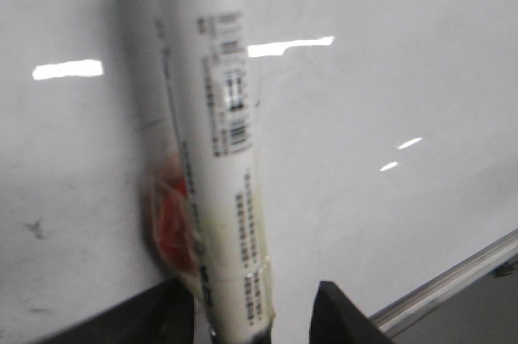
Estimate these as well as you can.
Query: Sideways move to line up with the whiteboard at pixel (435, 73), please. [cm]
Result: Something like 6.7 cm right.
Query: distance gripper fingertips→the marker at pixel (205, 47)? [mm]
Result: I'd put it at 73 mm.
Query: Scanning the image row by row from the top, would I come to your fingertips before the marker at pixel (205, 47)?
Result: No.
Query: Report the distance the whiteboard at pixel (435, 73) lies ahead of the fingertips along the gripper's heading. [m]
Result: The whiteboard at pixel (435, 73): 0.061 m.
